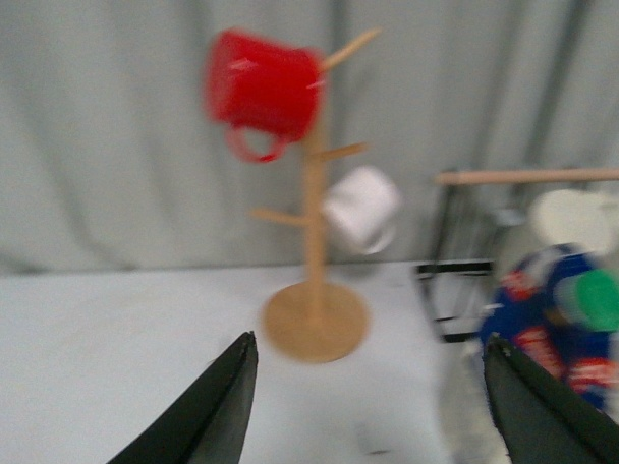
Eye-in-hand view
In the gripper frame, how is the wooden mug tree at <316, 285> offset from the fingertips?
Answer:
left by 1 in, down by 7 in, forward by 11 in
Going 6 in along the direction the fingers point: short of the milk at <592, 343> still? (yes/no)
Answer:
no
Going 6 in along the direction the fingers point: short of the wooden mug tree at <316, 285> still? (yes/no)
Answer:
yes
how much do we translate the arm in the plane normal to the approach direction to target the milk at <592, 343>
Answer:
right by 5 in, down by 3 in
